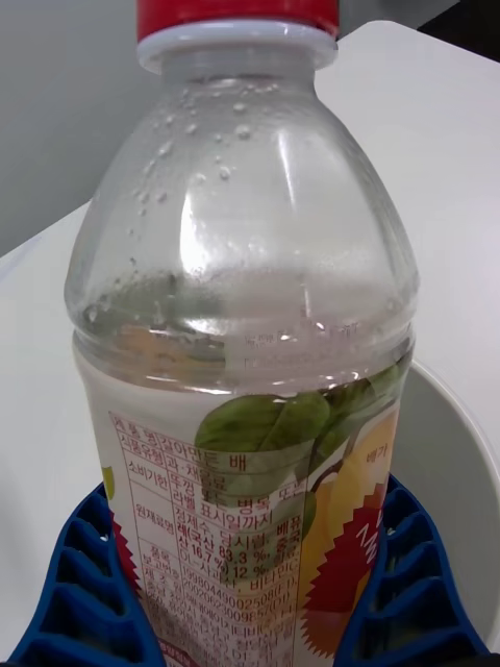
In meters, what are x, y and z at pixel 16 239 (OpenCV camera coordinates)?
(-0.423, -0.180, 0.747)

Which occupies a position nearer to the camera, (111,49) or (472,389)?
(472,389)

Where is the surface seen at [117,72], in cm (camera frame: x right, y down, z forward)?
(-21.1, -43.3, 66.3)

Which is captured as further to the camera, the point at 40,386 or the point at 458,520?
the point at 40,386

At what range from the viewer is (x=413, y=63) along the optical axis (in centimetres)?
72.7

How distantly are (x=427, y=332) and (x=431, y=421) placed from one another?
258 mm

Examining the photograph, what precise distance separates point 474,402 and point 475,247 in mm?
209

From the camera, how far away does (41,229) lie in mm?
762

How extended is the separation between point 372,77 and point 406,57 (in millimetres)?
79

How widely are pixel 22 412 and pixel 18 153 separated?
0.425 meters

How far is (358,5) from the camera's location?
33.84 inches

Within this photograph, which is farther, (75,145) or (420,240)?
(75,145)

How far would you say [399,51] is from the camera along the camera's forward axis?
754mm

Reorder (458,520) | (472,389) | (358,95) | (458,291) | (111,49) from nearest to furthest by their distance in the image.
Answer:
1. (458,520)
2. (472,389)
3. (458,291)
4. (111,49)
5. (358,95)

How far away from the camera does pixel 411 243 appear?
0.539 m

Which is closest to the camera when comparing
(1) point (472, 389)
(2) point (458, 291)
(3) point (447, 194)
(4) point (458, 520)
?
(4) point (458, 520)

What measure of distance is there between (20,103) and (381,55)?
2.090 feet

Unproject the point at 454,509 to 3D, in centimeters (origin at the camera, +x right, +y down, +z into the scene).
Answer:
(12.0, 9.9, 23.3)

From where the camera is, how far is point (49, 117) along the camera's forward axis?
2.127 feet

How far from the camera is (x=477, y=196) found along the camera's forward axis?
1.813 feet

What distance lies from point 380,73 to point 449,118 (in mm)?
179

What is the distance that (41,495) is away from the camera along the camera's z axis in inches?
18.22

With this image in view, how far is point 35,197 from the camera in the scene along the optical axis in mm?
721
